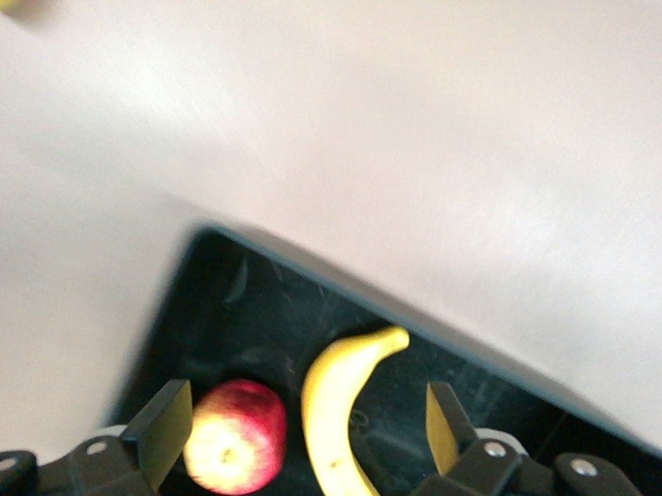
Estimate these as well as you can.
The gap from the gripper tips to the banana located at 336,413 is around 13.5cm.
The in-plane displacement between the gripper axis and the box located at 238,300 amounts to 6.5cm left and 1.2cm up.
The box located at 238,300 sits 31.4cm from the camera.
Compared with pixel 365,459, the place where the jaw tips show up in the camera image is higher.
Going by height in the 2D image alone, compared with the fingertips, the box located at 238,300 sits higher.
